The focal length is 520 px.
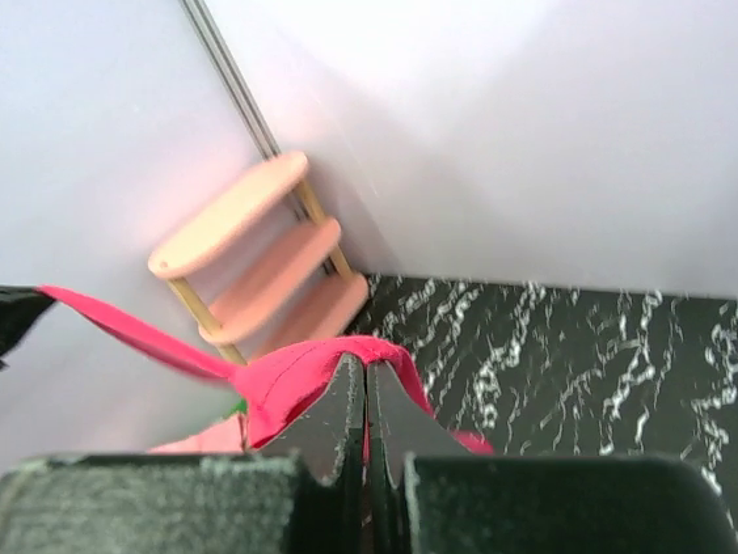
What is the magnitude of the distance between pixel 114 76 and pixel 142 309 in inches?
16.24

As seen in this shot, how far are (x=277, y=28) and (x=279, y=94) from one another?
13.5 centimetres

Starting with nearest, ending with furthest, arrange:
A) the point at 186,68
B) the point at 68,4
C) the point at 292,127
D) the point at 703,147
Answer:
1. the point at 703,147
2. the point at 68,4
3. the point at 186,68
4. the point at 292,127

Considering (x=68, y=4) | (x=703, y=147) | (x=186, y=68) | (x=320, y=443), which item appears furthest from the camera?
(x=186, y=68)

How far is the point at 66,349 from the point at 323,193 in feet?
1.984

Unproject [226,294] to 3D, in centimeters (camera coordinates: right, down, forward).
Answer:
(-29.6, 3.6, 106.6)

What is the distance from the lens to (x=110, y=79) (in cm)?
88.7

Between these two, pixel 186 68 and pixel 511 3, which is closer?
pixel 511 3

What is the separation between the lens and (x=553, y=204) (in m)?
0.892

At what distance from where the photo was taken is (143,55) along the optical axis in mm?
930

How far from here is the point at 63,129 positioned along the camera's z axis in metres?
0.834

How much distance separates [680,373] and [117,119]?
1.014 metres

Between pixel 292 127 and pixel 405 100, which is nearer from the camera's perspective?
pixel 405 100

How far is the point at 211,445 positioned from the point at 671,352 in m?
0.791

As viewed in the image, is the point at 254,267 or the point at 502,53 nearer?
the point at 502,53

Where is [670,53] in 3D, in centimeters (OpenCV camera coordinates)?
(38.3, -28.5, 65.2)

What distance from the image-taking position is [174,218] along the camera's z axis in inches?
39.25

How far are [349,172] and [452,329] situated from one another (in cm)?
39.1

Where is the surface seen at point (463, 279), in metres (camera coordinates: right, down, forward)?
(0.209, 0.006, 1.140)

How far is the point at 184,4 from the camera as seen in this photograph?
98.1cm

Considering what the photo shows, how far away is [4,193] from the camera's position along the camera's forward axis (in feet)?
2.543

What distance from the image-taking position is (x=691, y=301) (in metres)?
0.860

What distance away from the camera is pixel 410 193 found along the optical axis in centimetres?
104.1
